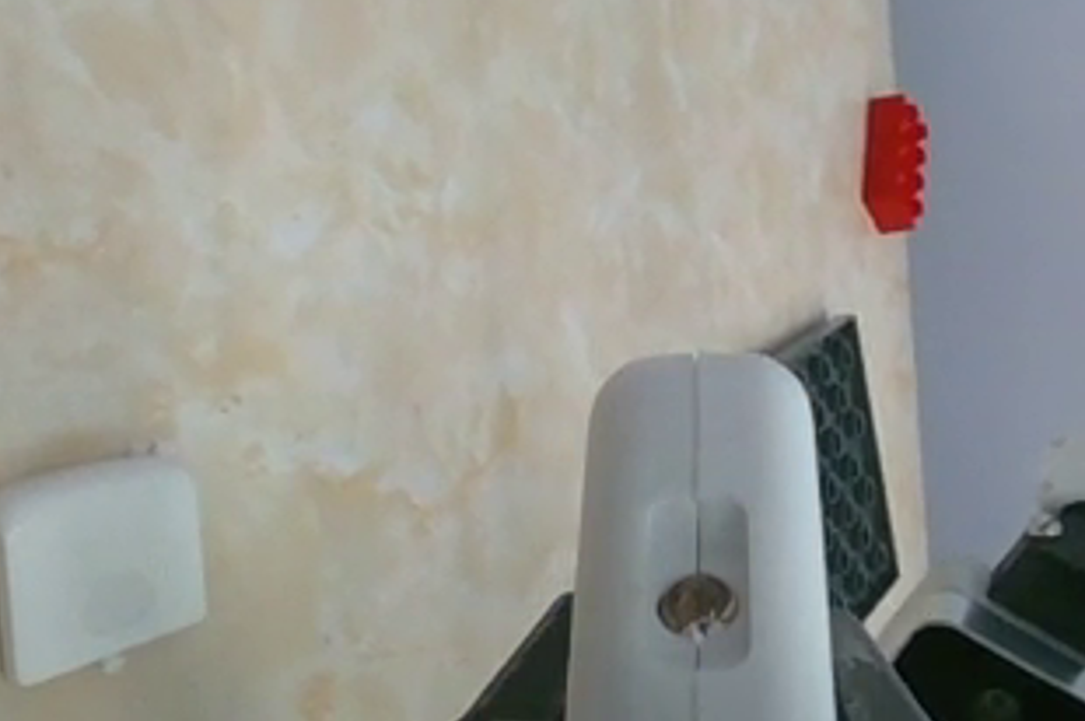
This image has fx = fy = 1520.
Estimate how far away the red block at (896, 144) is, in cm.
79.4
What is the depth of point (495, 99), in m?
0.44
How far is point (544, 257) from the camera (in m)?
0.46
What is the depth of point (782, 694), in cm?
9.3
